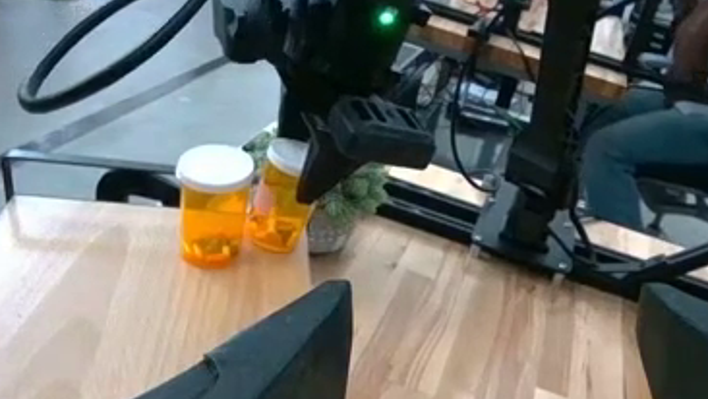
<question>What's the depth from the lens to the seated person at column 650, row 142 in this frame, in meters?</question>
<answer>1.606 m</answer>
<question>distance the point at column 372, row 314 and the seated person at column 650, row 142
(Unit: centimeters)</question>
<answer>127.7 cm</answer>
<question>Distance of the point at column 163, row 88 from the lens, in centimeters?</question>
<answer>308.3 cm</answer>
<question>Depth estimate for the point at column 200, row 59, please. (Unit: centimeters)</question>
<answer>346.9 cm</answer>
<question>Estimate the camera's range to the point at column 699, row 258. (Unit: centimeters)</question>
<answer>67.3 cm</answer>
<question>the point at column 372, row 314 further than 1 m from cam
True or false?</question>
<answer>False</answer>
